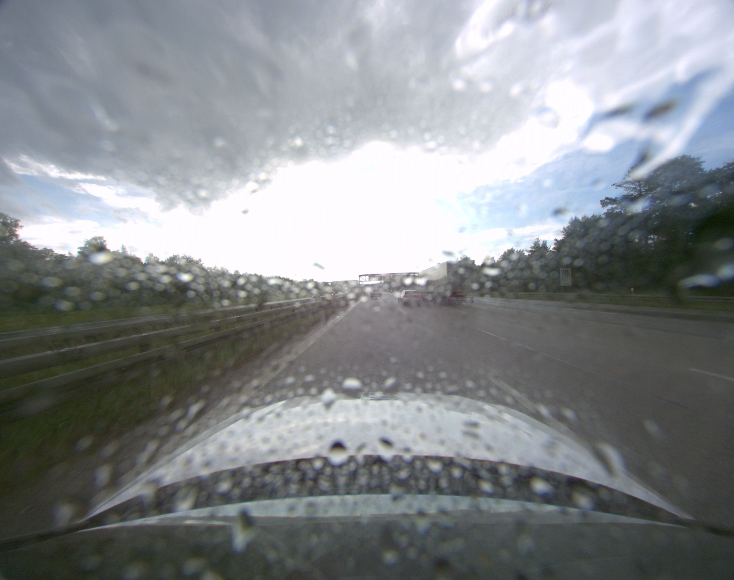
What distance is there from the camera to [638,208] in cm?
3776

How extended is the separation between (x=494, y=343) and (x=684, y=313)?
1562 centimetres

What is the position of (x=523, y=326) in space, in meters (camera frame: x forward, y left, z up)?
(10.62, -5.84, -1.47)

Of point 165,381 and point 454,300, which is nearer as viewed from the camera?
point 165,381

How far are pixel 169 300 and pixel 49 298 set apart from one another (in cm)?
2642

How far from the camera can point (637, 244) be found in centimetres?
3709

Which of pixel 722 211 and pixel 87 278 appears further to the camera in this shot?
pixel 87 278

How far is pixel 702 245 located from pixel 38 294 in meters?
85.1

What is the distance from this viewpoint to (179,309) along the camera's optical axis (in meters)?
49.6

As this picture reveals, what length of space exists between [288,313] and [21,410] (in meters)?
8.71

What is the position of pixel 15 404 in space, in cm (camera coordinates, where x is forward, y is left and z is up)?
(253, 328, -106)

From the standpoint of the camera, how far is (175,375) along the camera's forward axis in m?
4.45

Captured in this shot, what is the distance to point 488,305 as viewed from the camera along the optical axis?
23.5m

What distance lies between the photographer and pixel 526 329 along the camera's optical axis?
10205 millimetres

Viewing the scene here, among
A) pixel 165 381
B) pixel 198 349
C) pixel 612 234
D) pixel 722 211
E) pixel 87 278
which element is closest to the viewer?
pixel 165 381

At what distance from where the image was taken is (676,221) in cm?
3169

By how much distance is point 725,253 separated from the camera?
2766 centimetres

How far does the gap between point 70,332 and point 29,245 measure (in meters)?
56.3

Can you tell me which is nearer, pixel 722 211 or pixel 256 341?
pixel 256 341

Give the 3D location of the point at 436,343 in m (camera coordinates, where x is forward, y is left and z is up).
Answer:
(7.85, -1.84, -1.54)

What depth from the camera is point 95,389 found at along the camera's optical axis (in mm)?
3181

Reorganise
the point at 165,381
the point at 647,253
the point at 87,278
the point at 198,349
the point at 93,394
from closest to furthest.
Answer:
the point at 93,394 < the point at 165,381 < the point at 198,349 < the point at 647,253 < the point at 87,278

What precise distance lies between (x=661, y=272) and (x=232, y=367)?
43518 millimetres
